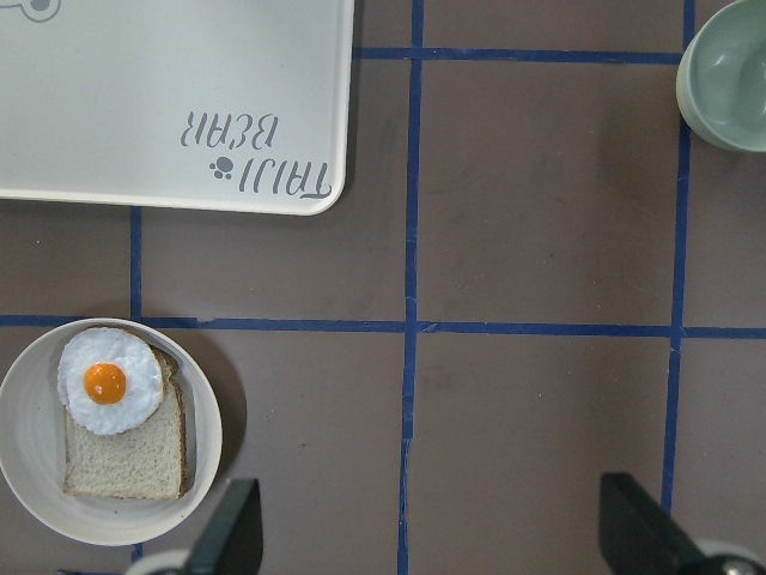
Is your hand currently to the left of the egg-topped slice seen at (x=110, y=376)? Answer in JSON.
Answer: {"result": false}
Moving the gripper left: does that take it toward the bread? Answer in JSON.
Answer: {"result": true}
